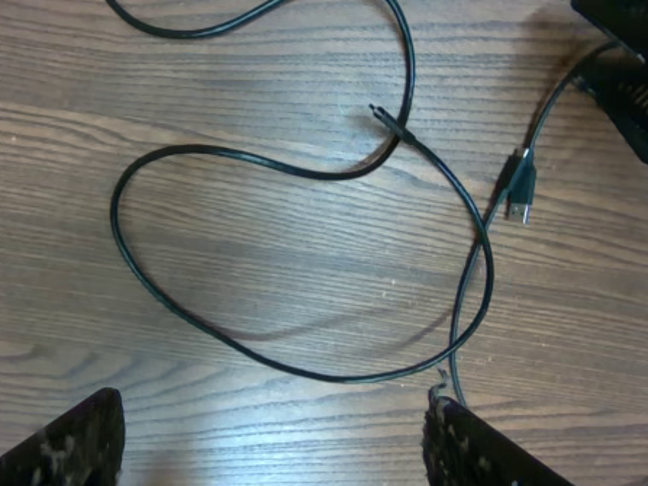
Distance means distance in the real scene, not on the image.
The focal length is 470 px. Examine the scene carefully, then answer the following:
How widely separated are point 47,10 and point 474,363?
1.254 feet

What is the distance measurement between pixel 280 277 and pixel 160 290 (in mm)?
85

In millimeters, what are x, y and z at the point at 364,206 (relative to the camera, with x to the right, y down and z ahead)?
(27, -25, 333)

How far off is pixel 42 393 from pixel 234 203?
0.194m

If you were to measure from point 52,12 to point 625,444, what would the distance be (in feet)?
1.733

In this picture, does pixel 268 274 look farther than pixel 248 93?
Yes

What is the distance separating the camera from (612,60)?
1.106ft

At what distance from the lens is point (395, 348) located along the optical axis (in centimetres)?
35.4

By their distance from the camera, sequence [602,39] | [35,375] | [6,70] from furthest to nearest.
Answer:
[602,39], [35,375], [6,70]

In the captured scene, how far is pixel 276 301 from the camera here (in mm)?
334

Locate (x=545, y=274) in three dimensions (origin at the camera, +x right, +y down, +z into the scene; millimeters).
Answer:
(163, 24, 363)

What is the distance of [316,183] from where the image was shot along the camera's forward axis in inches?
12.82

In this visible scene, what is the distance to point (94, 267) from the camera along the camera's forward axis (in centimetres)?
31.0

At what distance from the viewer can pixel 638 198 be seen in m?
0.364

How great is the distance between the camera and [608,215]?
36.3 centimetres

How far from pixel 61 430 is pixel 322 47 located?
0.959ft

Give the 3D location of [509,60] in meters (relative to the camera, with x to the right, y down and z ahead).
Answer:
(0.125, -0.124, 0.333)

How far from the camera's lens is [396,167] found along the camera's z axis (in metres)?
0.333

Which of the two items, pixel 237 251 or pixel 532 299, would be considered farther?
pixel 532 299

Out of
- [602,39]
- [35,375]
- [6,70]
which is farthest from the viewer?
[602,39]

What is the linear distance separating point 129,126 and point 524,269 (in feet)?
0.971

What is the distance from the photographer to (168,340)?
1.070 feet

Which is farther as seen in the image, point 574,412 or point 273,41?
point 574,412
